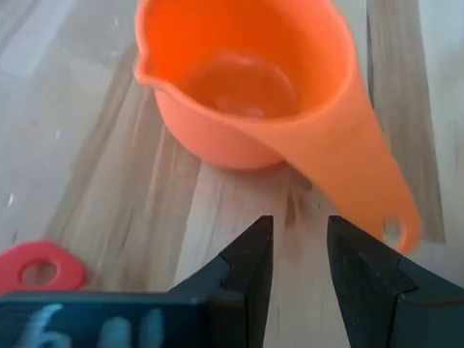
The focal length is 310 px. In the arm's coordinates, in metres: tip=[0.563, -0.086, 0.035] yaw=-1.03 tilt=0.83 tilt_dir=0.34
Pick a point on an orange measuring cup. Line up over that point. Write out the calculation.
Orange measuring cup: pixel (255, 92)
Where the gripper would land: (279, 256)
Offset right in the picture ≈ -0.015 m
Offset up in the picture ≈ 0.087 m
Picture right, in the arm's axes = (cos(yaw), sin(yaw)) = (cos(-1.03), sin(-1.03)) = (0.515, -0.857)
Picture up, in the arm's axes = (-sin(yaw), cos(yaw)) = (0.857, 0.515)
Move = offset right × picture right + offset up × picture up = -0.015 × (0.515, -0.857) + 0.087 × (0.857, 0.515) = (0.067, 0.058) m
Goal = tip + move = (0.563, -0.086) + (0.067, 0.058) = (0.630, -0.028) m
Length of the move = √(0.067² + 0.058²) = 0.089 m
Lined up to begin with (within 0.02 m)? 0.089 ≥ 0.02, so no
